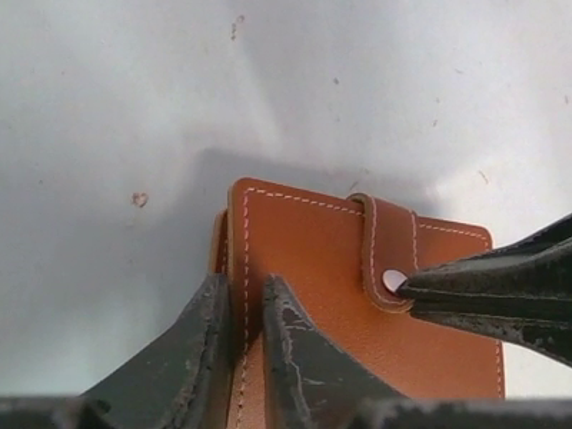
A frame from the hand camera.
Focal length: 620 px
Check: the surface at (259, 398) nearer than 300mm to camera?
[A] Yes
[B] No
[A] Yes
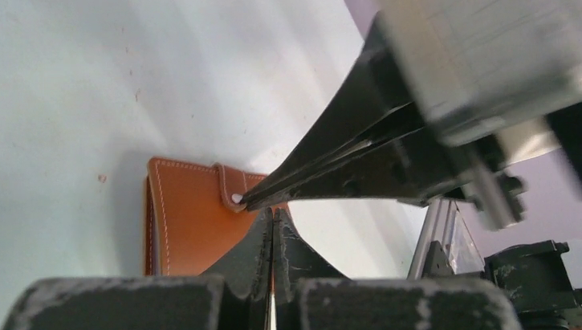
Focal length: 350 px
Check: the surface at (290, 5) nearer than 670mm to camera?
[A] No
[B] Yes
[B] Yes
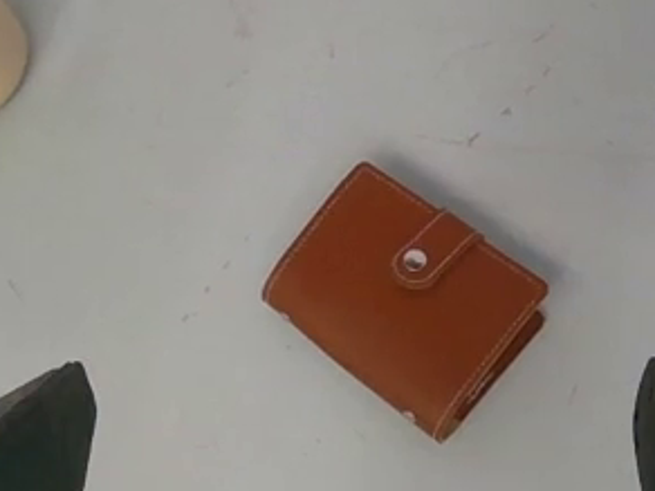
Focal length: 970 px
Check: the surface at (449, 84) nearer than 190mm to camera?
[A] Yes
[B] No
[B] No
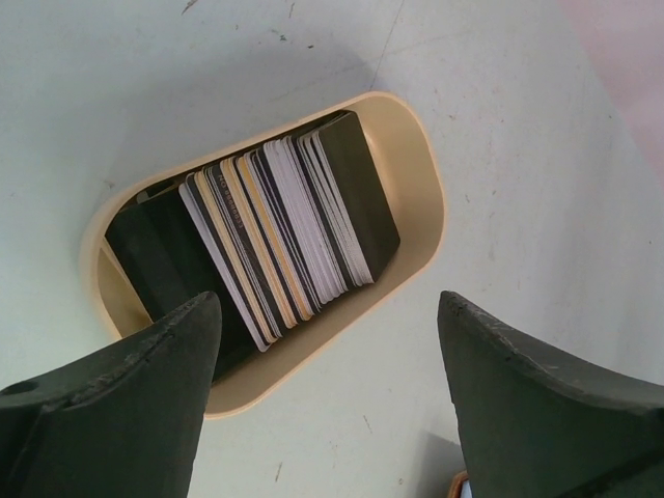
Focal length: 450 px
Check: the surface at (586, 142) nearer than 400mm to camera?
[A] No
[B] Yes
[A] No
